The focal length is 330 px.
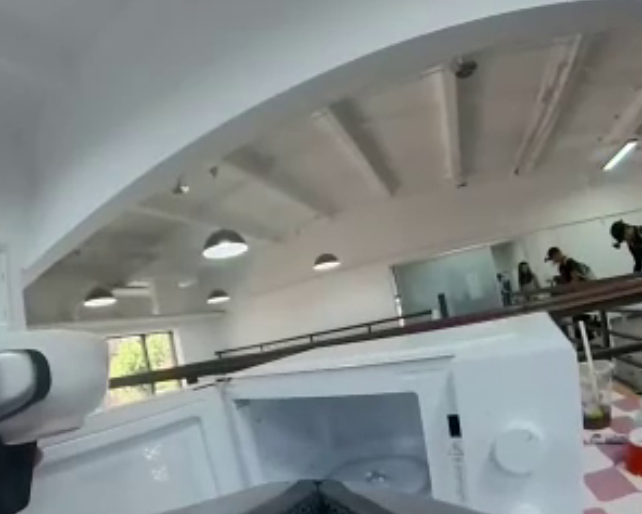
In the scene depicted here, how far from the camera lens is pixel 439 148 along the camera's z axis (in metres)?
5.318

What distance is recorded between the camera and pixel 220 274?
252.87 inches

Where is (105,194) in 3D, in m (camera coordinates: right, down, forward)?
(-1.479, -0.475, 2.051)

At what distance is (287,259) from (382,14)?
5.317 meters

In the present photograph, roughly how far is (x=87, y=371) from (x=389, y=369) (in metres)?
0.258

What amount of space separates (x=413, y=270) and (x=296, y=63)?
4.930 metres

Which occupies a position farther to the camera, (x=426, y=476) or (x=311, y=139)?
(x=311, y=139)

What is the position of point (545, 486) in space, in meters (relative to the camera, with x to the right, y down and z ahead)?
(0.181, 0.175, 0.189)

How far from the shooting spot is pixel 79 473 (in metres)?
0.269

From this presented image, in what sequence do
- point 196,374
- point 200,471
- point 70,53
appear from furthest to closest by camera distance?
point 70,53 > point 196,374 > point 200,471

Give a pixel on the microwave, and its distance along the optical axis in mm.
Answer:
(404, 417), 544 mm

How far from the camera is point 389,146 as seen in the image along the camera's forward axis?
5.141 metres

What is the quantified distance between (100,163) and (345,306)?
4388mm

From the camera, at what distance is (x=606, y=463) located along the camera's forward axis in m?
0.360

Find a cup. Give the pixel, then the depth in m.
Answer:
(593, 393), 0.500 m

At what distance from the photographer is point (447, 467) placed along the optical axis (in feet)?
0.863

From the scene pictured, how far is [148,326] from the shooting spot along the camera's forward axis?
5613 mm

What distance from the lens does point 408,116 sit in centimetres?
442.6

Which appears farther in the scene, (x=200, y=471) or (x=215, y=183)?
(x=215, y=183)
